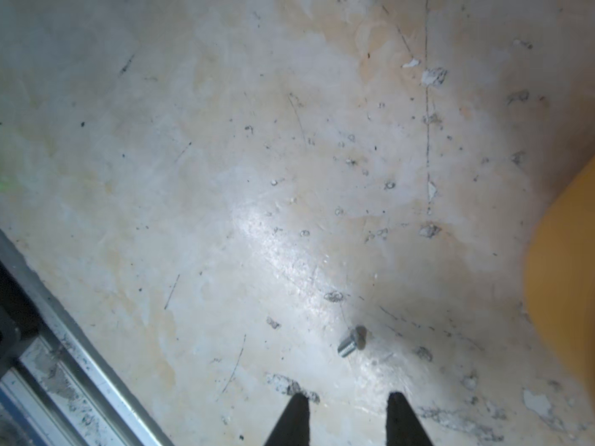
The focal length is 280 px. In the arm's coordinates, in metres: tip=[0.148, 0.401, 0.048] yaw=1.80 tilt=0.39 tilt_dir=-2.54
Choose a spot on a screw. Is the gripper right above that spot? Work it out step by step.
Screw: at (353, 343)
Spot straight below the gripper: (345, 357)
Offset right in the image ≈ 0.004 m
Offset up in the image ≈ 0.008 m
Image right, in the arm's axes = (cos(yaw), sin(yaw)) = (cos(1.80), sin(1.80)) = (-0.227, 0.974)
Image up, in the arm's axes = (-sin(yaw), cos(yaw)) = (-0.974, -0.227)
Move = offset right · image right + offset up · image up = 0.004 · (-0.227, 0.974) + 0.008 · (-0.974, -0.227) = (-0.009, 0.002) m
New position = tip + move = (0.148, 0.401) + (-0.009, 0.002) = (0.139, 0.403) m
Length of the move = √((-0.009)² + 0.002²) = 0.009 m
Lined up (within 0.02 m)? 0.009 < 0.02, so yes
